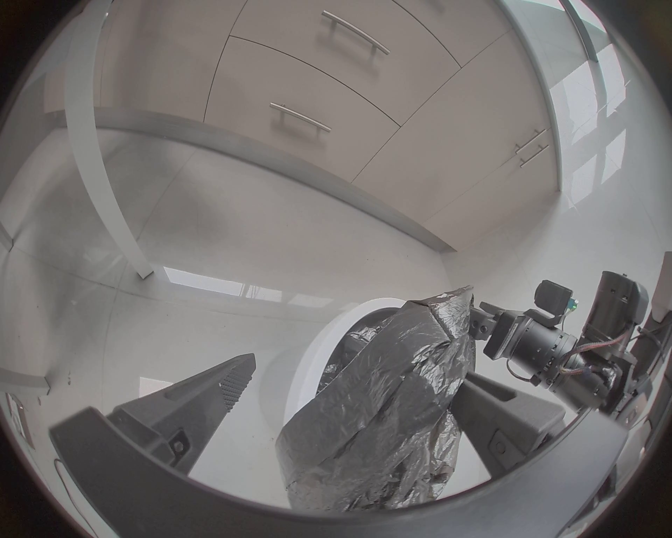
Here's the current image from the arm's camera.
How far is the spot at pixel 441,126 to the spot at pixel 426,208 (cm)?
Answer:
32.3 cm.
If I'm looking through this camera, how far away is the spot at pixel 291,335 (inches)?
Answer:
13.9 in.
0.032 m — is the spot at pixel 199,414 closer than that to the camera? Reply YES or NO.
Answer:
NO.
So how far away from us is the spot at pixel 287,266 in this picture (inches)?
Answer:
16.5 in.
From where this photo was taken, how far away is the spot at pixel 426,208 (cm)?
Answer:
63.9 cm.
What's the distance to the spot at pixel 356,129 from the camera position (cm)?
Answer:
38.3 cm.
